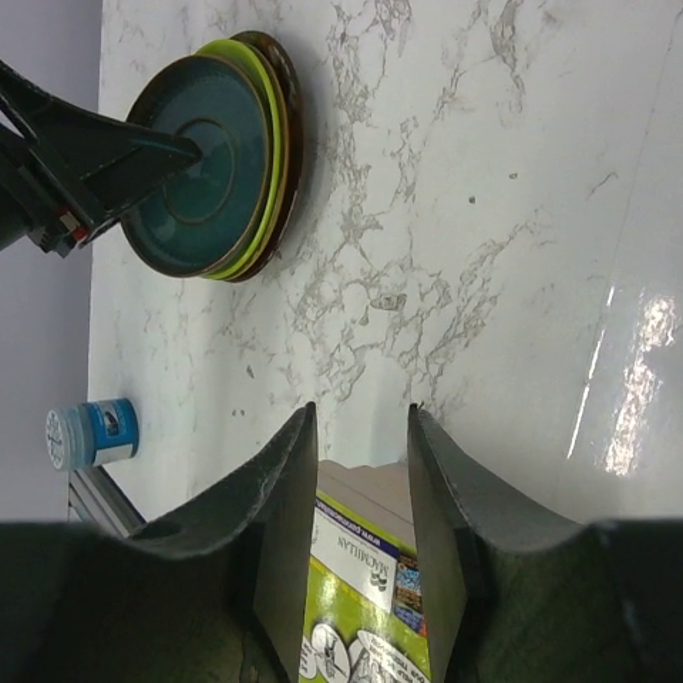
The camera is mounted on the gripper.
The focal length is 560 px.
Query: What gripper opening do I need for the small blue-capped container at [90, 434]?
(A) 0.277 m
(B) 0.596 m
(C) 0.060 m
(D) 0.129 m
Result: C
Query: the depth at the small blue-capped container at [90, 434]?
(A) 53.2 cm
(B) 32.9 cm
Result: A
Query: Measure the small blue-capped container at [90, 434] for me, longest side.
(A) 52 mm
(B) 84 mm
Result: B
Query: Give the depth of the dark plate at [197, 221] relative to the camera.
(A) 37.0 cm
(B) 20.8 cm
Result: A
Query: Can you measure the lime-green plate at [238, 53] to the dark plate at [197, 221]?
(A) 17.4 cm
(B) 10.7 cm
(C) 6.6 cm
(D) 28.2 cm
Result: B
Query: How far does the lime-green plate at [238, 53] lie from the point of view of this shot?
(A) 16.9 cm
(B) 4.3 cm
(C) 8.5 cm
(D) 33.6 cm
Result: D
